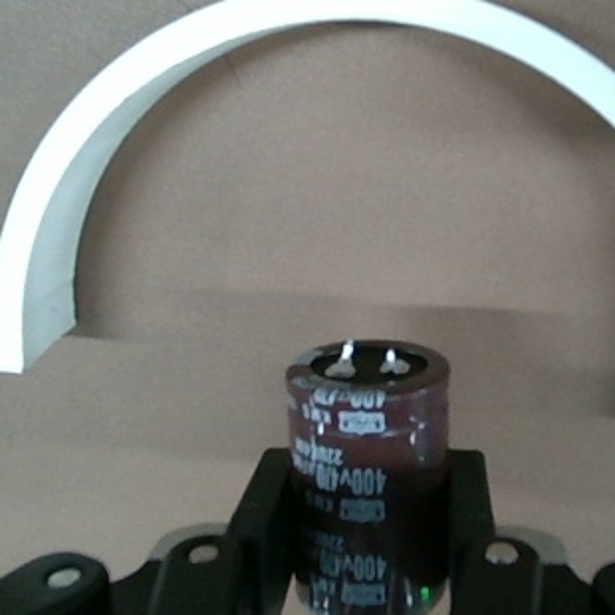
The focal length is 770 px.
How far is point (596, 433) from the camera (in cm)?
18.8
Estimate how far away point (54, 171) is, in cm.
15.6
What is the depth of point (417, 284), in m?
0.181
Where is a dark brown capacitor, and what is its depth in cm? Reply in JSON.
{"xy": [366, 399], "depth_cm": 12.8}
